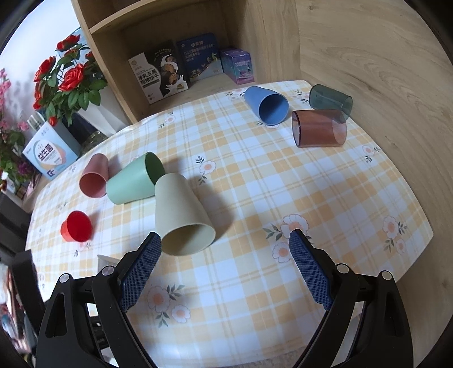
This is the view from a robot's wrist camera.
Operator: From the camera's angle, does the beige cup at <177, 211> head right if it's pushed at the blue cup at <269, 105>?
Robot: yes
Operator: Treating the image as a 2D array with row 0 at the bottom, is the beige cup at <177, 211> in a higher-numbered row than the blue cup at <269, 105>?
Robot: no
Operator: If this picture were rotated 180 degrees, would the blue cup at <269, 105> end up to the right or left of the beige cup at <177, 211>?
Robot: left
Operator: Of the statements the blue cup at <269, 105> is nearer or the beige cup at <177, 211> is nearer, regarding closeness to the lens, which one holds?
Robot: the beige cup is nearer
